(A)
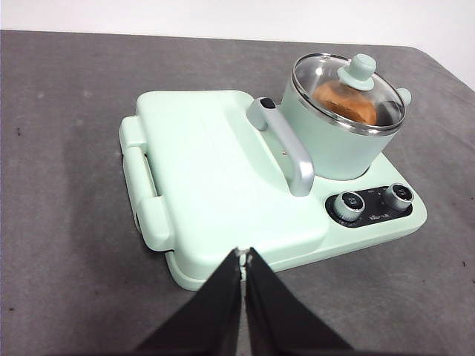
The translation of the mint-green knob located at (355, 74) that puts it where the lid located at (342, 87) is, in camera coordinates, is 0.4 in left, 0.5 in down and 0.5 in forward.
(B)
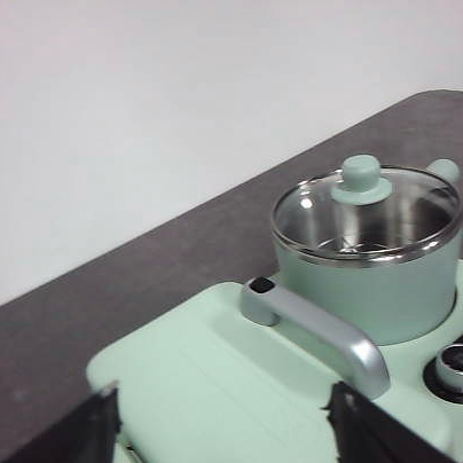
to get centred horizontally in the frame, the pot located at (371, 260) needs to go left.
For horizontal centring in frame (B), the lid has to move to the left.
